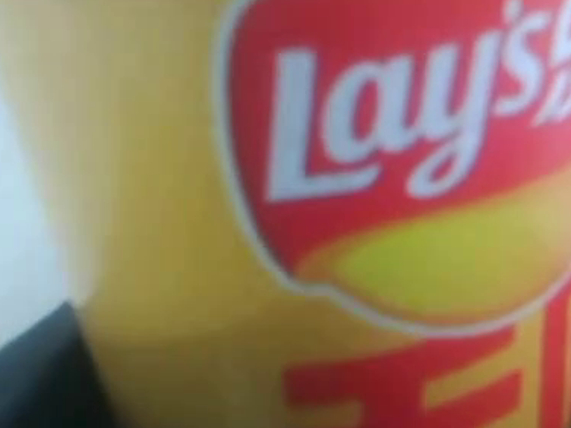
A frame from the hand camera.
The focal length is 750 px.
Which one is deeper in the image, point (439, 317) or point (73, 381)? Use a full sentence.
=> Of the two, point (73, 381) and point (439, 317), the farther is point (73, 381).
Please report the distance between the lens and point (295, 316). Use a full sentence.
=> The distance between the lens and point (295, 316) is 7.2 cm.
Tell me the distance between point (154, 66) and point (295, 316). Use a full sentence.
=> The distance separating point (154, 66) and point (295, 316) is roughly 2.7 cm.
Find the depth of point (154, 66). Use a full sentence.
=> Point (154, 66) appears at a camera distance of 6.1 cm.
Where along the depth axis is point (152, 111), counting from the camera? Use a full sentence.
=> The distance from the camera to point (152, 111) is 6.4 cm.
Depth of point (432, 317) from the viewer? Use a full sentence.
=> Relative to the camera, point (432, 317) sits at a depth of 7.3 cm.
